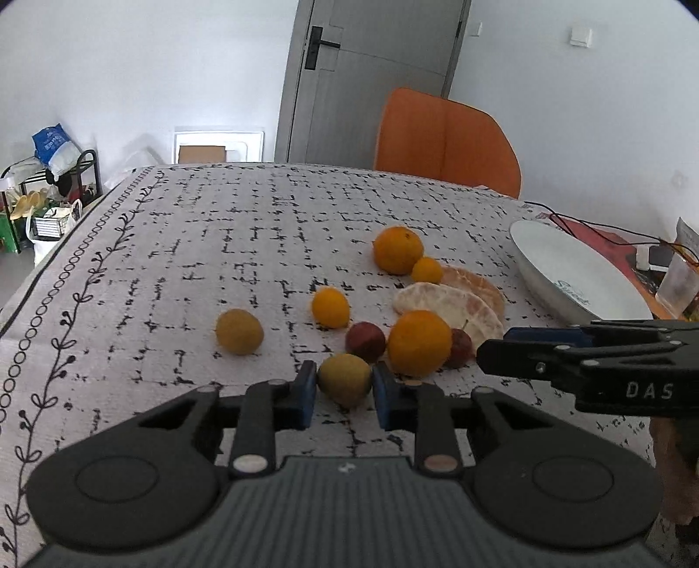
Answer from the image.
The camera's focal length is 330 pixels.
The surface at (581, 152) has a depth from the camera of 81.9 cm.
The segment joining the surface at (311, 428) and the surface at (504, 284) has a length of 23.5 cm.
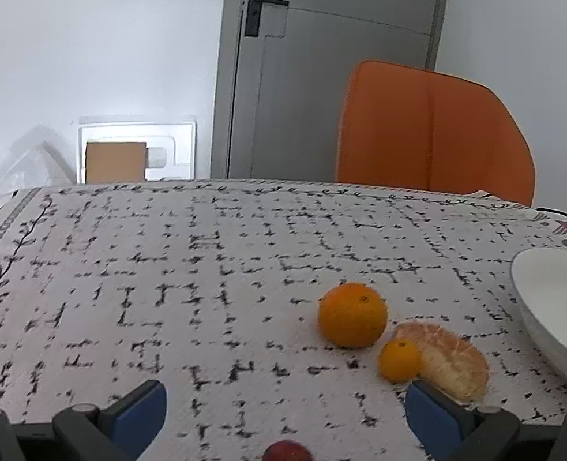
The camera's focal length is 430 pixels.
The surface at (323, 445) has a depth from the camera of 18.7 cm.
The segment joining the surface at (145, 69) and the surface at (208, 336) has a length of 149.8 cm.
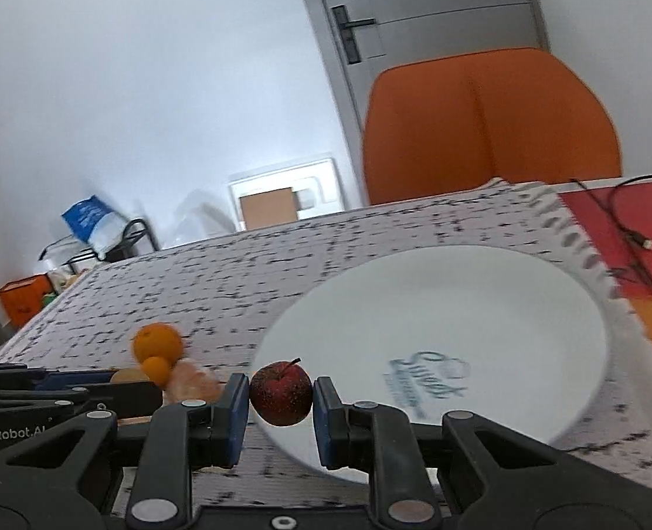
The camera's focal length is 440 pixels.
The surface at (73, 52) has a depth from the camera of 161.1 cm.
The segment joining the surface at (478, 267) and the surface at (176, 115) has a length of 173.7 cm.
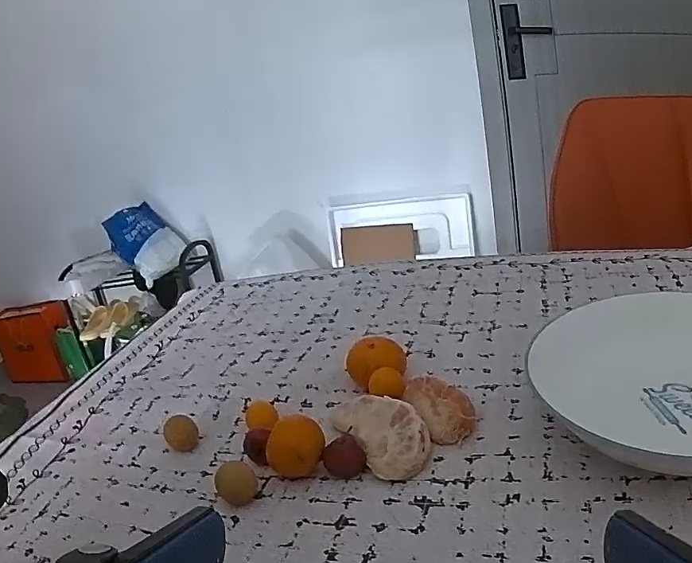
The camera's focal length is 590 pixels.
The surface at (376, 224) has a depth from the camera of 191.7 cm.
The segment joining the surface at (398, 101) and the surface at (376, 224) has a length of 40.3 cm.
